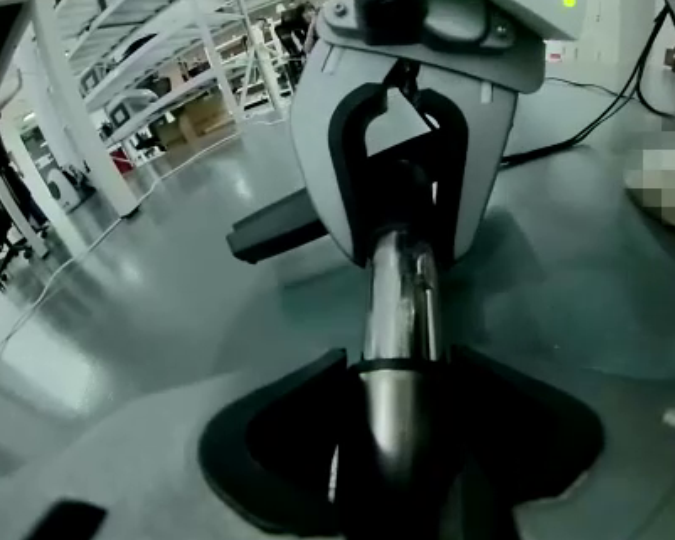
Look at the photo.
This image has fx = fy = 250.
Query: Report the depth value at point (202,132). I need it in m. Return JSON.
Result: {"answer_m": 1.59}
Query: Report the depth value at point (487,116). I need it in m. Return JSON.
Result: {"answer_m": 0.13}
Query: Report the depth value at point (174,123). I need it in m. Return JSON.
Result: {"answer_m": 1.58}
